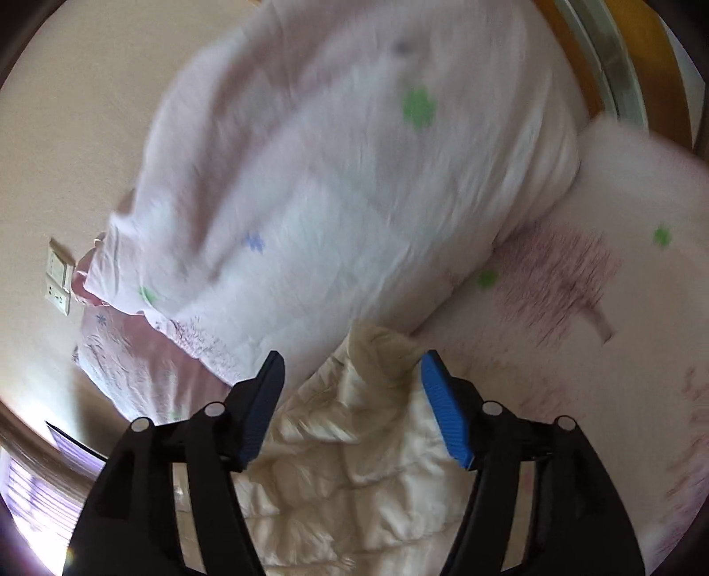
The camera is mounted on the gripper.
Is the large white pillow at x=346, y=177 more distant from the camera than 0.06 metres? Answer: yep
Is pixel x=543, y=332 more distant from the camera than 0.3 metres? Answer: nope
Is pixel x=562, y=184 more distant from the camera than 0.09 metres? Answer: yep
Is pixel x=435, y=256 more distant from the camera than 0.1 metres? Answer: yep
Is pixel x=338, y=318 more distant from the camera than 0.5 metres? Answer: nope
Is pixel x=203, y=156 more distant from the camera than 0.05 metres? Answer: yep
